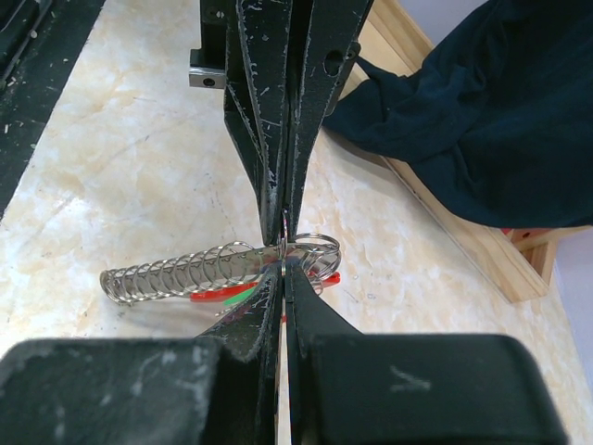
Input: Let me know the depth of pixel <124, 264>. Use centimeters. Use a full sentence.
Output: Along the camera's viewing axis, pixel <124, 264> is 26.2 centimeters out.
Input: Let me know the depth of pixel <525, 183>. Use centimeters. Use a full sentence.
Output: The z-distance from the camera to pixel <525, 183> is 35.8 centimeters.
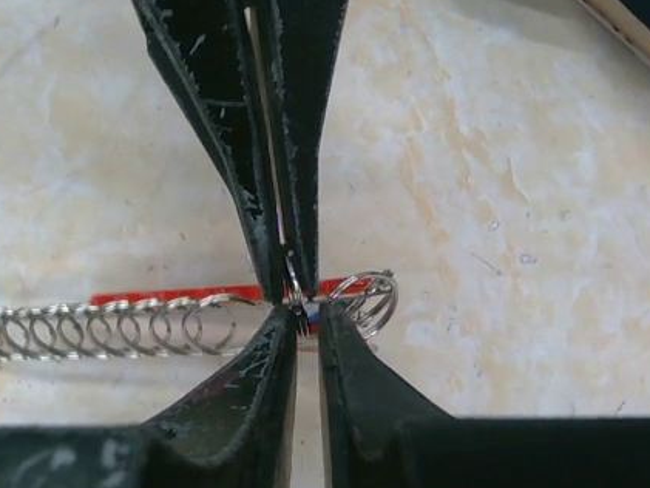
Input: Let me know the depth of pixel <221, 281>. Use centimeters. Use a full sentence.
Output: Along the camera's viewing axis, pixel <221, 281> is 26.8 centimeters out.
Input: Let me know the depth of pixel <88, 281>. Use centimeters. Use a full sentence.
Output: The z-distance from the camera to pixel <88, 281> is 25.1 centimeters.
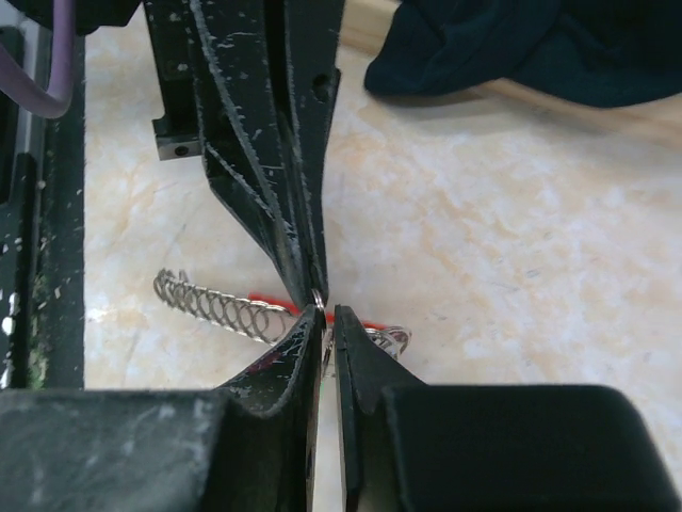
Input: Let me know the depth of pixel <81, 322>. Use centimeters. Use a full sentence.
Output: Along the camera's viewing axis, pixel <81, 322> is 27.3 centimeters out.
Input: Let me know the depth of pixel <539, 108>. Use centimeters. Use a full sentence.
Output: The z-distance from the camera to pixel <539, 108> is 38.0 centimeters.
